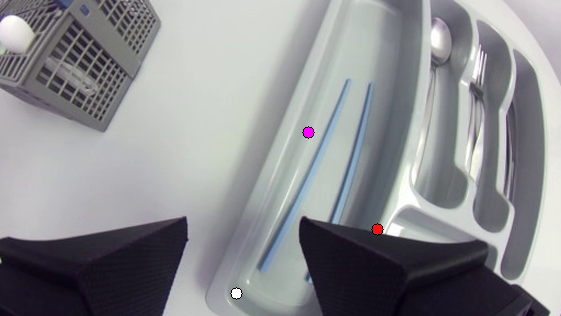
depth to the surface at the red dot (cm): 14.6
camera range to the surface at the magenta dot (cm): 20.1
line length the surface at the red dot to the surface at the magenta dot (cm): 9.4
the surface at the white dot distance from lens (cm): 15.1
